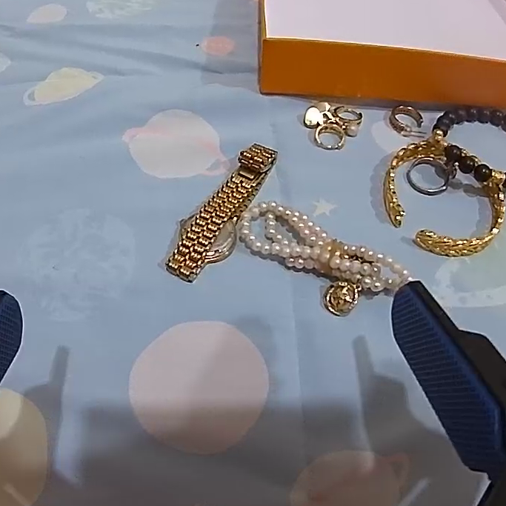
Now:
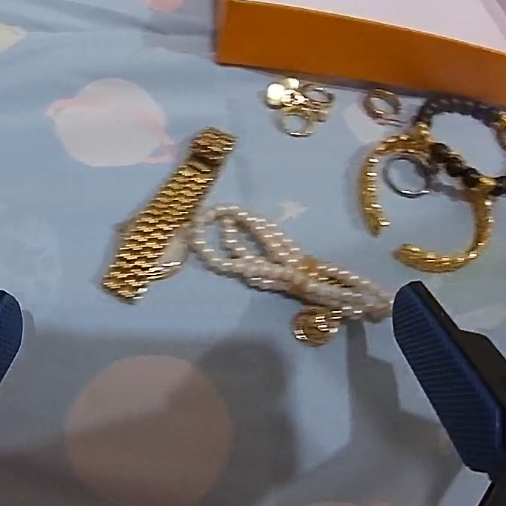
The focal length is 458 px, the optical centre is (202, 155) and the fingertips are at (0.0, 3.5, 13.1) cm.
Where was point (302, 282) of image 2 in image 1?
[329, 260]
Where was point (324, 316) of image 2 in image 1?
[348, 289]
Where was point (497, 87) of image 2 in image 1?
out of view
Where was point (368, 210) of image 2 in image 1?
[390, 205]
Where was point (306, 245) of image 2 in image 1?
[334, 233]
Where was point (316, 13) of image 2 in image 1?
[343, 44]
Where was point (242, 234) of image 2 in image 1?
[281, 226]
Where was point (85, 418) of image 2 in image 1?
[146, 372]
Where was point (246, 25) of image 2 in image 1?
[282, 59]
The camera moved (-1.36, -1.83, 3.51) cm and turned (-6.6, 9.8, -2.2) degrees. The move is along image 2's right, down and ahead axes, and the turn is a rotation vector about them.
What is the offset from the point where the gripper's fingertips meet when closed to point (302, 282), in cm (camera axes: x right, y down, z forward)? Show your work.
In image 1: (329, 260)
Lens distortion: small
Corrected for the turn = (329, 260) rotated by (6.6, -9.8, 2.2) degrees = (243, 206)
Shift in y = 206 - 282 = -76 px
Pixels from centre = 206 - 155 = 51 px
Depth = (focal length * move down - pixels from centre * move ahead) / shift = (458 * (-1.83) - 51 * 3.51) / (-76) = (-838.14 - 179.01) / (-76) = -1017.15 / (-76) = 13.4 cm
Right of the camera: about 3.1 cm
Down from the camera: about 3.9 cm
Offset = (right, down, depth) - fingertips = (3.1, 3.9, 13.4) - (0.0, 3.5, 13.1) = (3.1, 0.4, 0.3) cm
Between the fingers? maybe
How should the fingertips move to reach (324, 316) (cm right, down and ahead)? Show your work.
In image 1: (348, 289)
Lens distortion: noticeable, but triangulation still works here
Corrected for the turn = (348, 289) rotated by (6.6, -9.8, 2.2) degrees = (259, 233)
Shift in y = 233 - 316 = -83 px
Pixels from centre = 233 - 155 = 78 px
Depth = (focal length * move down - pixels from centre * move ahead) / shift = (458 * (-1.83) - 78 * 3.51) / (-83) = (-838.14 - 273.78) / (-83) = -1111.92 / (-83) = 13.4 cm
Right of the camera: about 3.8 cm
Down from the camera: about 5.1 cm
Offset = (right, down, depth) - fingertips = (3.8, 5.1, 13.4) - (0.0, 3.5, 13.1) = (3.8, 1.6, 0.3) cm
Between the fingers? maybe
